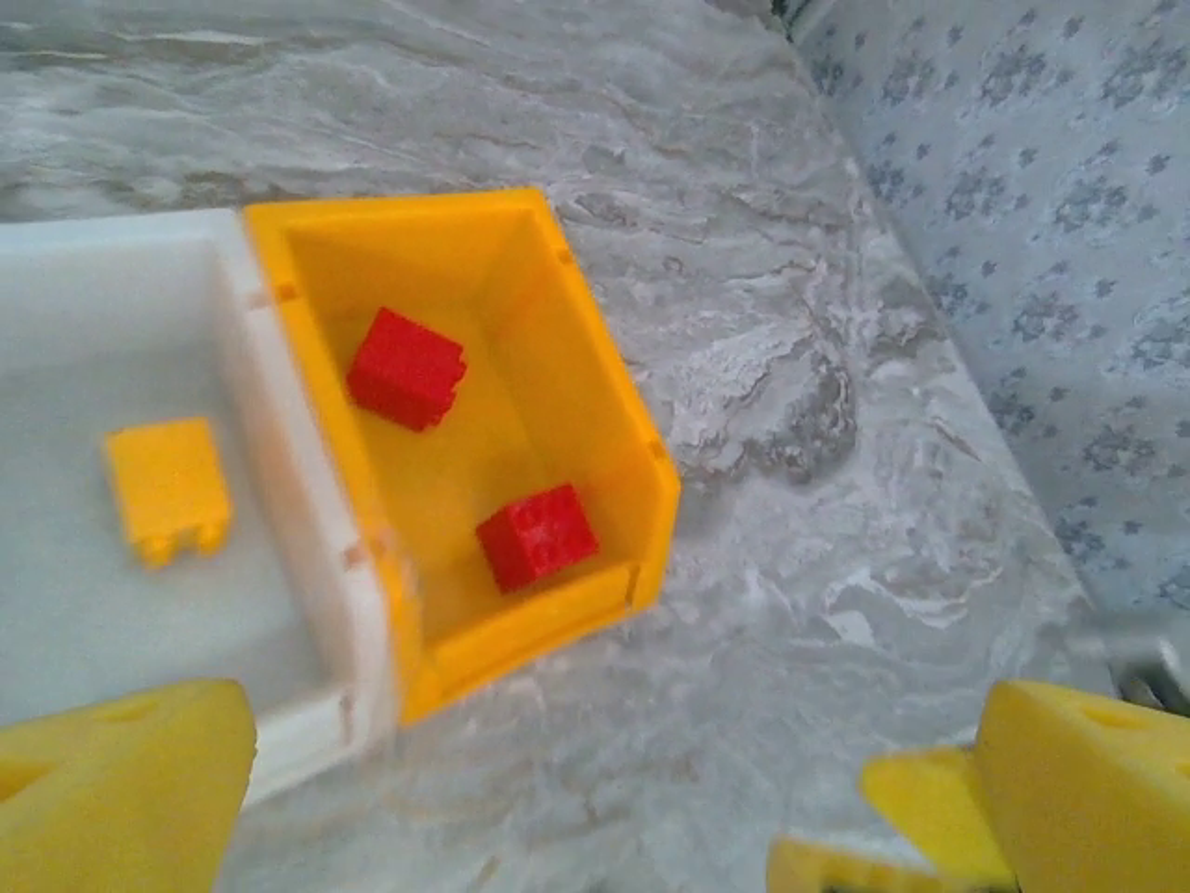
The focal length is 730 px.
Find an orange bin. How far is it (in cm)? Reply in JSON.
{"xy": [599, 371], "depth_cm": 29.2}
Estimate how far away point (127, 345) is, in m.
0.268
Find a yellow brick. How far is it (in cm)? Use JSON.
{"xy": [168, 488], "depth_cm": 24.1}
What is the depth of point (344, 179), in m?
0.354
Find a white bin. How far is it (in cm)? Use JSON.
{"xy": [112, 296], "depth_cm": 23.9}
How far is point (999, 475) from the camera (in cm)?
52.3
